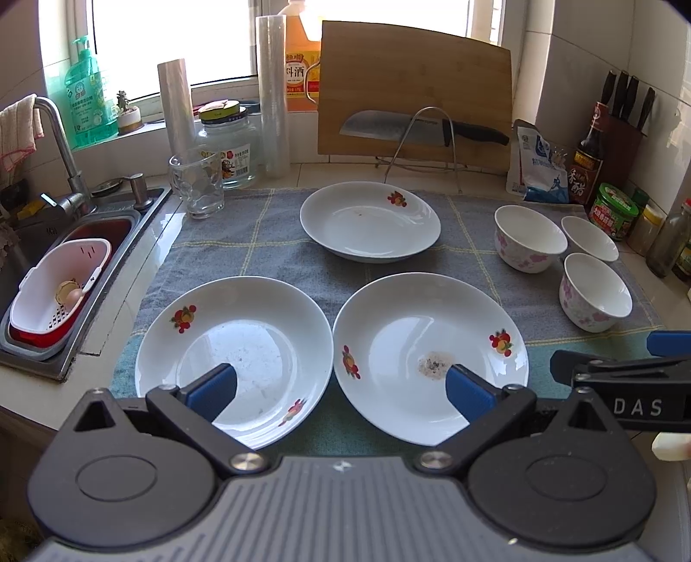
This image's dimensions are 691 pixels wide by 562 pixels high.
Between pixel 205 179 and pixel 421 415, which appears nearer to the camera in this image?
pixel 421 415

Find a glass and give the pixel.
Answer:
[197, 185]

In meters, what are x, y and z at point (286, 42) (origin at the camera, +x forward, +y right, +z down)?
(0.436, -0.096, -0.436)

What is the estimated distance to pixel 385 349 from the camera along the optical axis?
0.292m

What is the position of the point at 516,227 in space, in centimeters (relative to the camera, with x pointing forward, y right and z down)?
(40.9, 25.1, -9.1)

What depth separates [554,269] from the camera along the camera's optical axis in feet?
1.282

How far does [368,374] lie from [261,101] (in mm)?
454

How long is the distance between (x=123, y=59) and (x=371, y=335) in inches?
33.38

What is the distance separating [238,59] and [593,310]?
793 mm

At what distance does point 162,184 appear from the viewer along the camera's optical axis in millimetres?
537

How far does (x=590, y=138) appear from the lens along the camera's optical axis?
0.441 m

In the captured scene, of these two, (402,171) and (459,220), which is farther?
(402,171)

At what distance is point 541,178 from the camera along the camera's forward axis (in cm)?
50.9

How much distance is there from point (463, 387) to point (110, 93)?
827 mm

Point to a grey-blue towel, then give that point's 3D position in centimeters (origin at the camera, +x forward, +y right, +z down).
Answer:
(268, 241), at (40.9, -9.5, -6.3)

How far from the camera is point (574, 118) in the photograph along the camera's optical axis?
49.6 centimetres

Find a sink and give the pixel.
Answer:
(47, 259)

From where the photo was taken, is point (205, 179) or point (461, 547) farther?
point (205, 179)

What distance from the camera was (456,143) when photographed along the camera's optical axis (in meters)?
0.486

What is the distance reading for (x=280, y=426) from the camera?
0.220m
